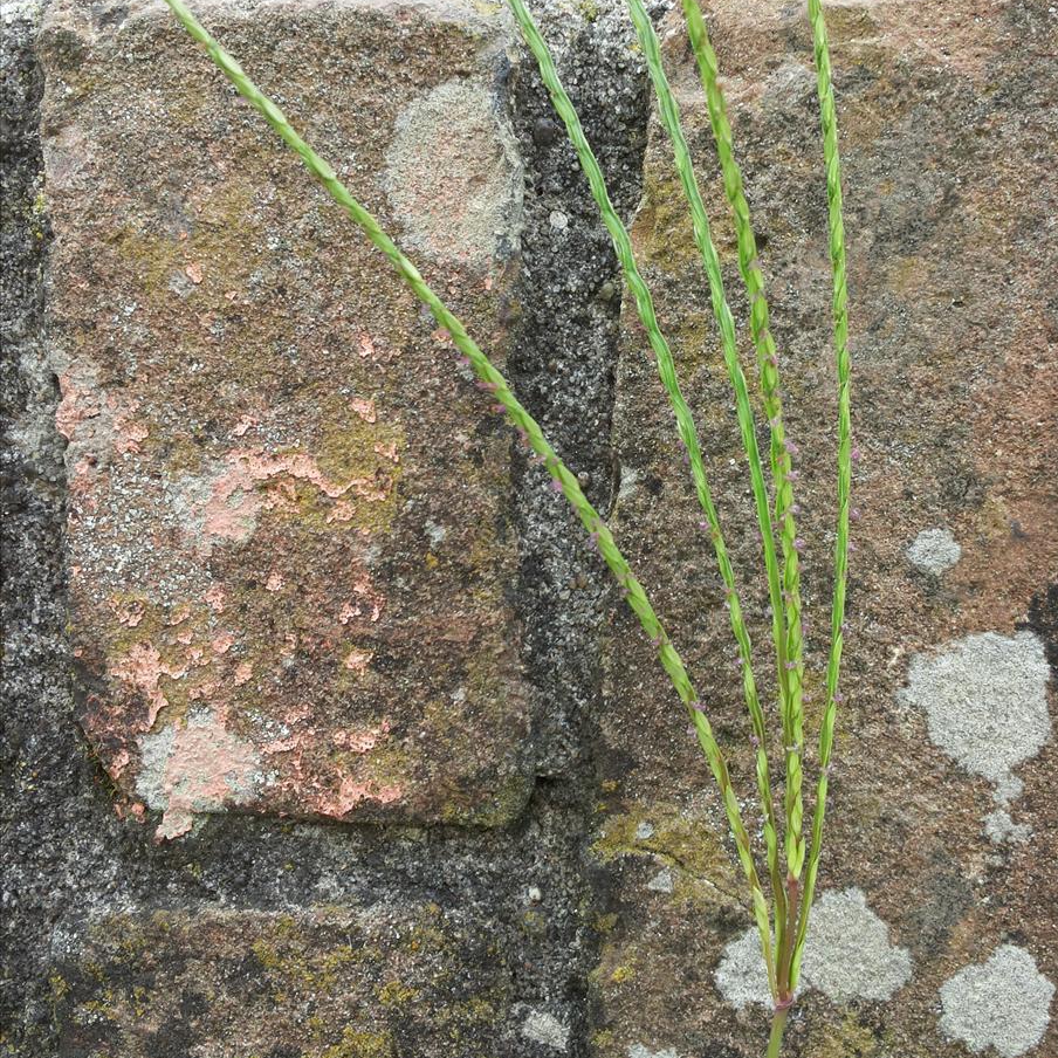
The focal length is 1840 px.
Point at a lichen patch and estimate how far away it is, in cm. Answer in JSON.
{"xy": [984, 702], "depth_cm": 24.1}
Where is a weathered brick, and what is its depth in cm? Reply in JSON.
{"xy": [925, 584], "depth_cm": 24.3}
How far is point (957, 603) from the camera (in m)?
0.24
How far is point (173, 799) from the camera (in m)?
0.26
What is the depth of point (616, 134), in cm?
26.0
